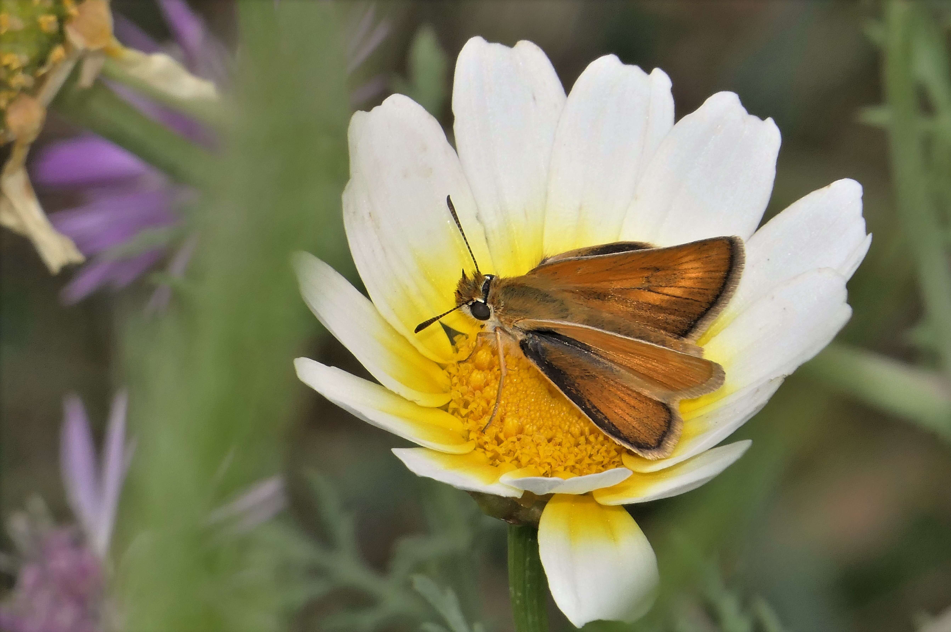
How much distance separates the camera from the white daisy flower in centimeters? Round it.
9 centimetres.

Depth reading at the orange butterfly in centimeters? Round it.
8 centimetres.

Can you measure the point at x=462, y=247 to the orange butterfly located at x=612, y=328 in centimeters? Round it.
1 centimetre.

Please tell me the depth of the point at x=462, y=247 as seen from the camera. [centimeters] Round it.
9 centimetres.

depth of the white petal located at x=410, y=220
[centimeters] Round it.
8 centimetres.

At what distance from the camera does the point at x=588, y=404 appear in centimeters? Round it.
8 centimetres.

